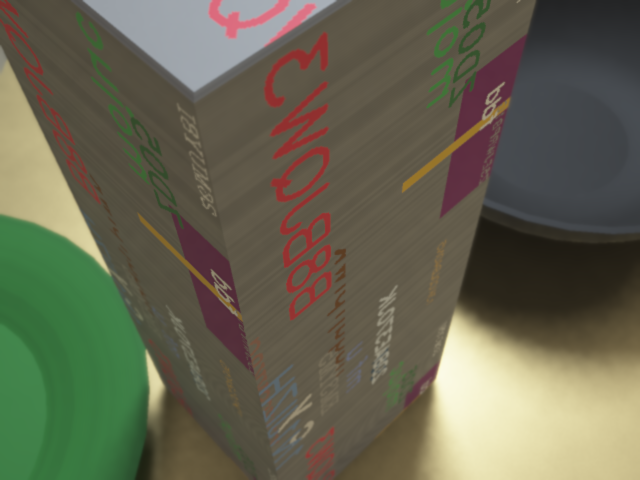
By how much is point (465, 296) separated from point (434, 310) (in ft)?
0.291

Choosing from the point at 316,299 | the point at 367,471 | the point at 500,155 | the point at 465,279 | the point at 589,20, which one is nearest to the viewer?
the point at 316,299

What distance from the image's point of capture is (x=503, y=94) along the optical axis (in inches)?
6.44

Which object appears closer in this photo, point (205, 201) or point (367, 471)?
point (205, 201)

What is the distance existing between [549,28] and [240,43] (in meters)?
0.324

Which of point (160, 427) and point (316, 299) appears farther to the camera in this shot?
point (160, 427)

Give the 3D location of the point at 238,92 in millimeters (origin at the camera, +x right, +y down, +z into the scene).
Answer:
(-11, -19, 98)

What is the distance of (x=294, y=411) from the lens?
19.4cm

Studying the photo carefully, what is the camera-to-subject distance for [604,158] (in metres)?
0.351

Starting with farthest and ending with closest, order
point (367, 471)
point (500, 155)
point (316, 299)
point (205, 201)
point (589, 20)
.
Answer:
point (589, 20) > point (500, 155) > point (367, 471) > point (316, 299) > point (205, 201)

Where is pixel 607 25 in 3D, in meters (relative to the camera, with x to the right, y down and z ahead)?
(0.144, -0.107, 0.378)

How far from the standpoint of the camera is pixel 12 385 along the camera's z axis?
293 mm

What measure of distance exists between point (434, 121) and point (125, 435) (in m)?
0.179

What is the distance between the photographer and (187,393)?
0.258 meters

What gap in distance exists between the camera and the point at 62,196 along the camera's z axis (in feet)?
1.148

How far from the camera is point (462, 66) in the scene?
0.461ft

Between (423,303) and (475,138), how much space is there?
65 mm

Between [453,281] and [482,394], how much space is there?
0.274 feet

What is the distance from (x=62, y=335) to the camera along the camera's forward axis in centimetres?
29.8

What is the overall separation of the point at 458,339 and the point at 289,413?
0.129 metres

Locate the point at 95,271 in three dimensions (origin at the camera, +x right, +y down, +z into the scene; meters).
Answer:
(-0.091, 0.013, 0.307)

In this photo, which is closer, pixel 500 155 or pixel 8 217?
pixel 8 217

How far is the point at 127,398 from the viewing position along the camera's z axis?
277 millimetres
